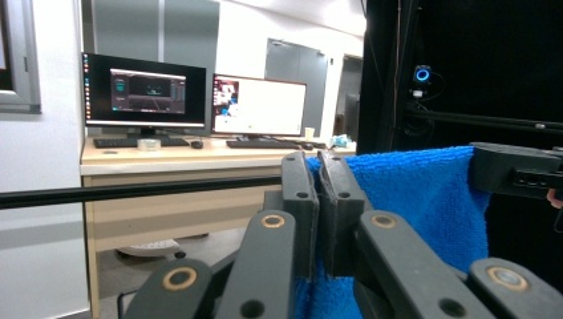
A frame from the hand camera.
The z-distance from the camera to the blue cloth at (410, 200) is 15.1 centimeters.
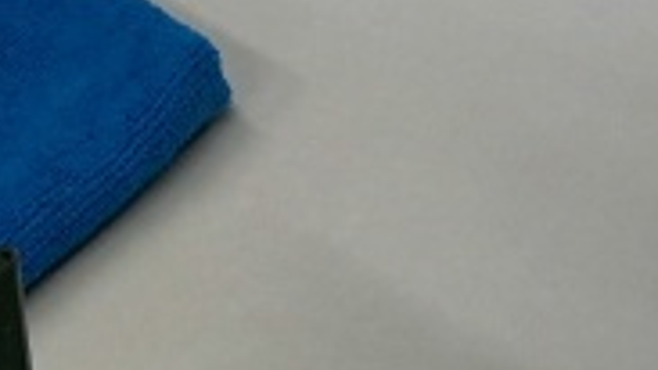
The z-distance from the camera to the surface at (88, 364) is 16.7 centimeters.
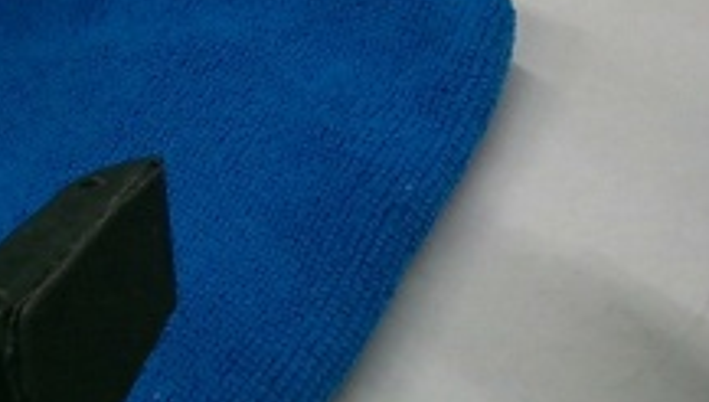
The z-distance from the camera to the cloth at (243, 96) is 16.7 centimeters.
